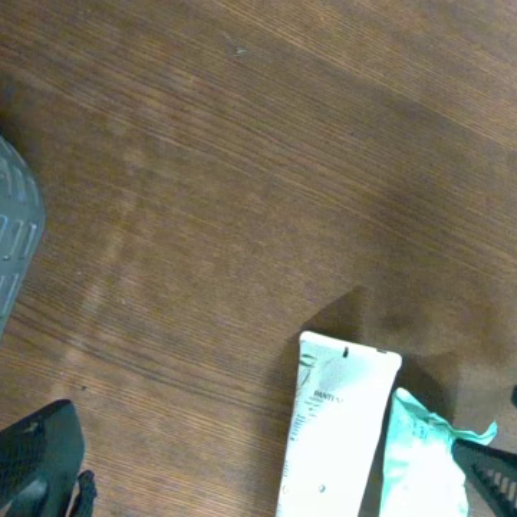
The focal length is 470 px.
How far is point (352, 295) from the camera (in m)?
0.358
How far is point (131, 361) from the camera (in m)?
0.330
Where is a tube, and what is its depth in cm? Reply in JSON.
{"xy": [348, 371], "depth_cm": 32.3}
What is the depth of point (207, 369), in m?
0.339
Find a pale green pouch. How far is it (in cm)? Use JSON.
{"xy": [424, 493], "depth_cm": 32.6}
